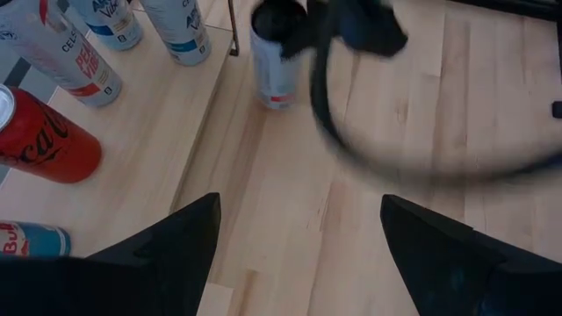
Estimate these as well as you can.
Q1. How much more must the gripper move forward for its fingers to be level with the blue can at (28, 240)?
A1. 0.118m

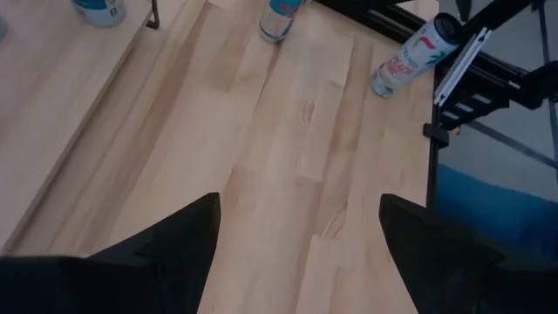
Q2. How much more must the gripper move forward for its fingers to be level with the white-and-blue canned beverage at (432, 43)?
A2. 0.351m

